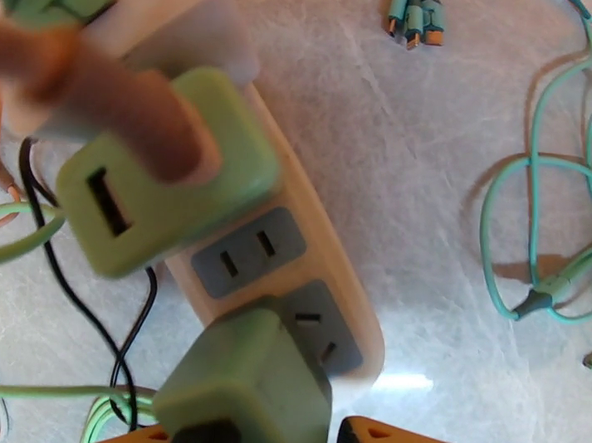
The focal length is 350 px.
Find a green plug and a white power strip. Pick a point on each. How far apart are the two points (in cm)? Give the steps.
Green plug: pixel (433, 12), depth: about 10.0 cm
White power strip: pixel (325, 262), depth: about 10.1 cm
Gap in the image plane: about 11.1 cm
Depth gap = 10.1 - 10.0 = 0.1 cm
Distance = sqrt(gap in the image plane^2 + depth gap^2) = sqrt(11.1^2 + 0.1^2) = 11.1 cm
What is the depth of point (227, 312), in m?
0.106
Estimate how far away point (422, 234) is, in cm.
12.5
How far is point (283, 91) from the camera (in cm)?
12.0
